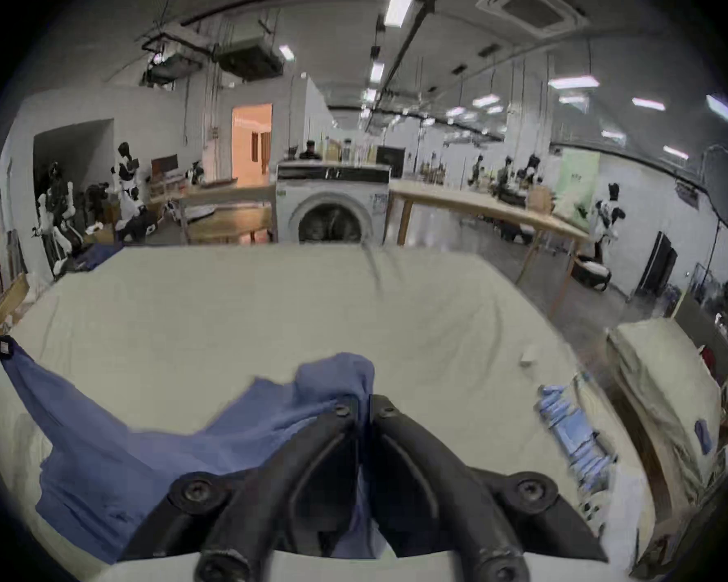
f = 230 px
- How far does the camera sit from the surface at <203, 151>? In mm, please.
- 4079 mm
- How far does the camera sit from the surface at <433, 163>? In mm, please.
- 6610 mm
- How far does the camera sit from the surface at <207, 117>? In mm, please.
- 3749 mm
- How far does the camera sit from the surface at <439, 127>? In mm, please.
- 6003 mm
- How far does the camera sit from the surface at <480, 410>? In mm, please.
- 305 mm
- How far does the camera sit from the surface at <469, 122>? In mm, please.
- 5813 mm
